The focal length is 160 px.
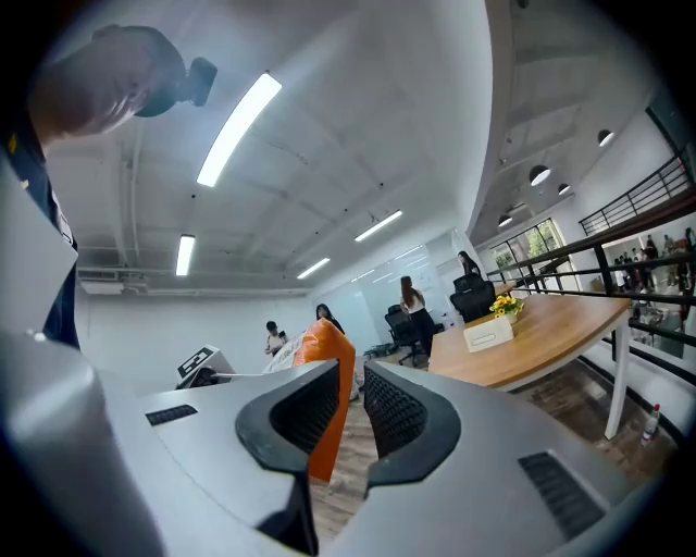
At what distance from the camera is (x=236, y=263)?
13.266 feet

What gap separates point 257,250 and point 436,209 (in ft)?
16.09

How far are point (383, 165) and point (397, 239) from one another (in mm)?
1987

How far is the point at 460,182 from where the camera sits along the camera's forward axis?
228.6 cm

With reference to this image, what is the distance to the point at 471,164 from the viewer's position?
160.3cm

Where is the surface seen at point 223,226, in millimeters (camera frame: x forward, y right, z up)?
(2874, -2645, 1122)

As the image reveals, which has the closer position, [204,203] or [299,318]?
[204,203]

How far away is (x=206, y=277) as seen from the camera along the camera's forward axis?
10.374ft

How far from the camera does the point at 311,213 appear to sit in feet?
11.90

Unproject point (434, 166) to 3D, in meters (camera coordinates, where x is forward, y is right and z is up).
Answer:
(3.074, 1.941, 2.587)

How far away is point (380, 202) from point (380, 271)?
72.41 inches

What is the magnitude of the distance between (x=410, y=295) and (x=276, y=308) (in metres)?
3.93

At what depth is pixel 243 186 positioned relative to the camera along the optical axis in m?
2.31

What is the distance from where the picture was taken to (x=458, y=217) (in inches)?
137.53

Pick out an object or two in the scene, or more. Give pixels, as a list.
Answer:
- packet [325, 354]

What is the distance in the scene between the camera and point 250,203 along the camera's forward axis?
2721 mm

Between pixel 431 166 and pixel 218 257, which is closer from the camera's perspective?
pixel 431 166

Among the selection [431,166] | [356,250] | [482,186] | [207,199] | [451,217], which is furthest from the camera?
[356,250]
